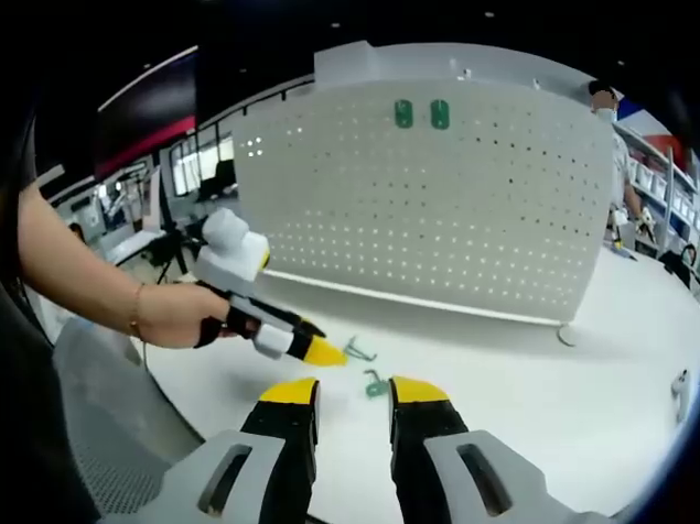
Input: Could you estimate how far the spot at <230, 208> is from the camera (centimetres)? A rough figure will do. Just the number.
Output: 233
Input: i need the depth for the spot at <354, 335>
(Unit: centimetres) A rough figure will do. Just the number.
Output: 34
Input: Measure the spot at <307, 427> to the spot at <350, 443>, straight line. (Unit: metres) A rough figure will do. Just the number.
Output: 0.19
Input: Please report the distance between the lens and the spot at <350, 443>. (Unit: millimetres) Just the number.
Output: 189
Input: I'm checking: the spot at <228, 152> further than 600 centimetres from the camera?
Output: No.
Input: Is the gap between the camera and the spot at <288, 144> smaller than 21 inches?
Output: Yes.
